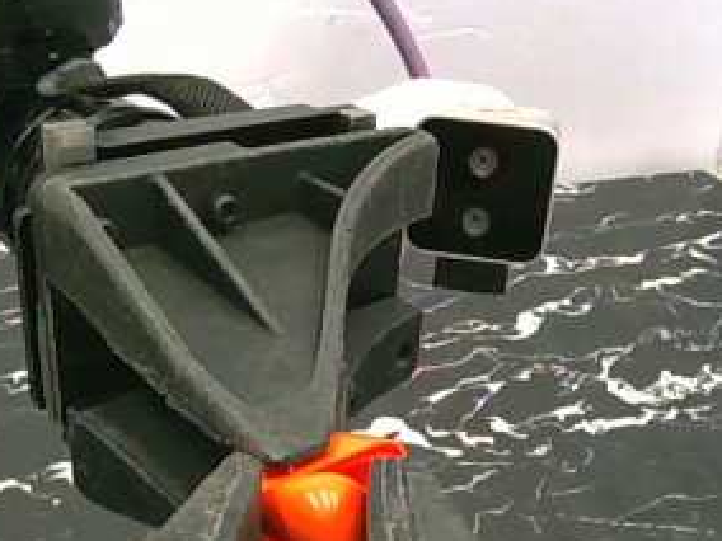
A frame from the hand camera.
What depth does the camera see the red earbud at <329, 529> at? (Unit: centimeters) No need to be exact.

14 cm

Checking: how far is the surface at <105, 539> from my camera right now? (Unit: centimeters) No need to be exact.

43 cm

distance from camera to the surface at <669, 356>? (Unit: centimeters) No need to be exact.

57 cm

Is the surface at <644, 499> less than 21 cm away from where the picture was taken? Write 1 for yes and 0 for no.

0

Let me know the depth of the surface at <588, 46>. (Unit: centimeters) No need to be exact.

76 cm

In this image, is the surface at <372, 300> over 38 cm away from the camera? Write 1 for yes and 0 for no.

0

